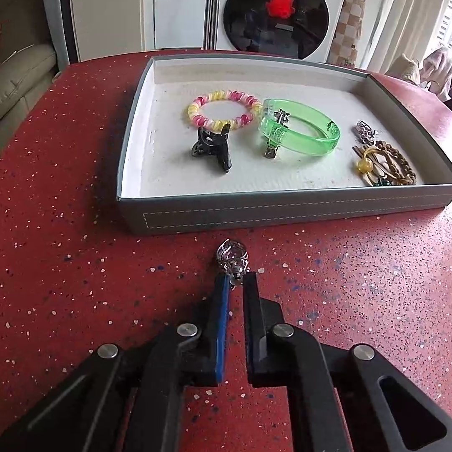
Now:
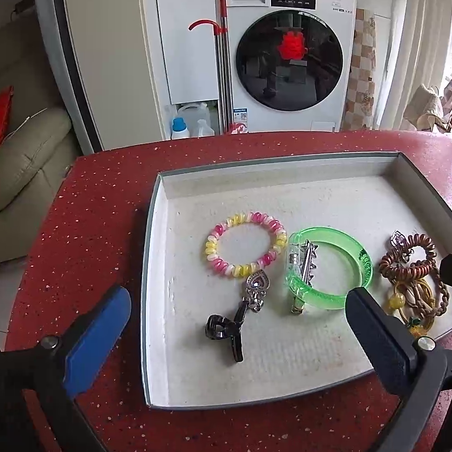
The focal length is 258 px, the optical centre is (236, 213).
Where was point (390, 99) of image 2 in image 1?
[370, 66]
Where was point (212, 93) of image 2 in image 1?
[196, 41]
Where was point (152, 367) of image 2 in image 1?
[127, 178]
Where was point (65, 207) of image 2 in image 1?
[55, 96]
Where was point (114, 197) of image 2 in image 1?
[104, 86]
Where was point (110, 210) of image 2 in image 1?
[100, 93]
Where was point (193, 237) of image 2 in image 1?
[176, 104]
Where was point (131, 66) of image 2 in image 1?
[123, 6]
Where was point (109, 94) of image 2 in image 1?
[98, 31]
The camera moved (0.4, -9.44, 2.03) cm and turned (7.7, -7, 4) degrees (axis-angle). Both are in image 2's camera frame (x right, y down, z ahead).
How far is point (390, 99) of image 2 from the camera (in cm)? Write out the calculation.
Same point in image 1: (370, 66)
Lens distortion: too large to triangulate
Estimated depth ≈ 102.0 cm
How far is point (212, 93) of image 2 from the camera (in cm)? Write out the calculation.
Same point in image 1: (196, 41)
Lens distortion: too large to triangulate
Estimated depth ≈ 111.5 cm
